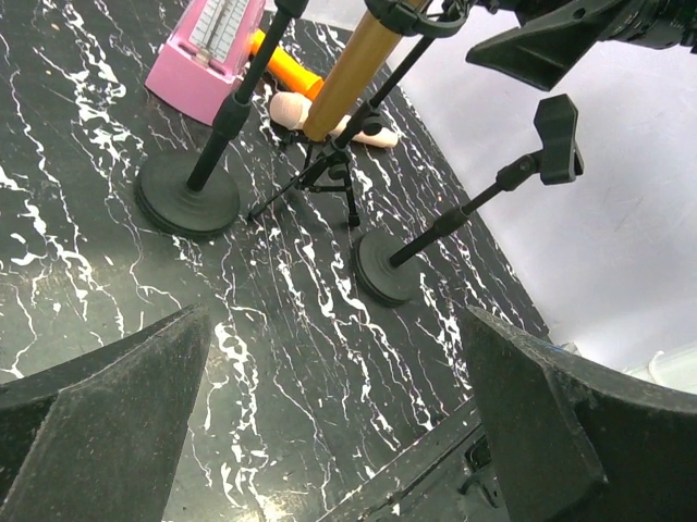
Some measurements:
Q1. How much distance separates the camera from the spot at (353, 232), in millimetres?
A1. From the lens, the spot at (353, 232) is about 586 millimetres away.

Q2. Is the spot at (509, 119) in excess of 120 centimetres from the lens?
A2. No

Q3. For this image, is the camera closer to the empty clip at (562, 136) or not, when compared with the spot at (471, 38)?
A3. Yes

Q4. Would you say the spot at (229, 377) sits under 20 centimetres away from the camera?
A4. No

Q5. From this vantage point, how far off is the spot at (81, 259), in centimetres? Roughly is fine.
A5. Looking through the camera, the spot at (81, 259) is about 37 centimetres away.

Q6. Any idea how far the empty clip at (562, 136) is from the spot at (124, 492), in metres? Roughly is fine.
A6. From the empty clip at (562, 136) to the spot at (124, 492) it is 0.42 metres.

